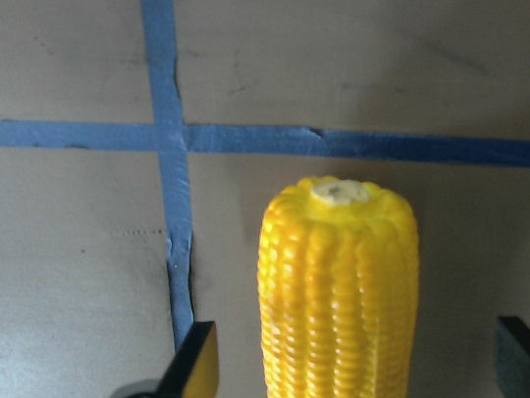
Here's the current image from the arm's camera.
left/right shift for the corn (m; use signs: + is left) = 0.006
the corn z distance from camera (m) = 0.126
